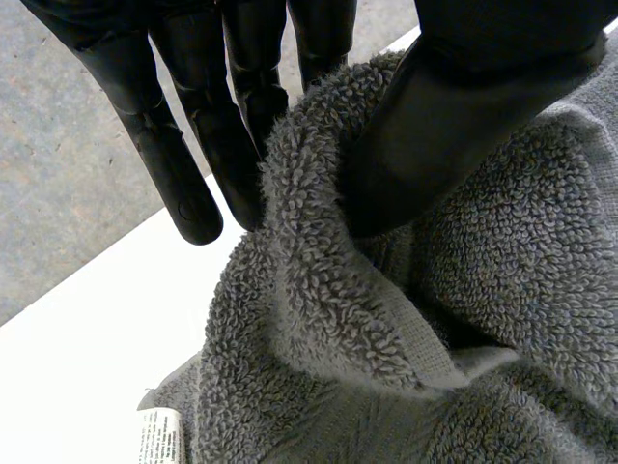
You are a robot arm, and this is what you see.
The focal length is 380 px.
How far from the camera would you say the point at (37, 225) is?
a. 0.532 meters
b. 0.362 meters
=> a.
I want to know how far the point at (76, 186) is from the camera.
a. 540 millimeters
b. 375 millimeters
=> a.
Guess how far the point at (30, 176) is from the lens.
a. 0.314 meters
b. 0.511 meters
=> b.
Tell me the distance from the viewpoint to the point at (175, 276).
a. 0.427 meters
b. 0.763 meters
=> a.
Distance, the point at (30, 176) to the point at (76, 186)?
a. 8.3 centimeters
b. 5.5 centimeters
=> b.
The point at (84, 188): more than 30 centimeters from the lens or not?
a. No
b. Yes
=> b.
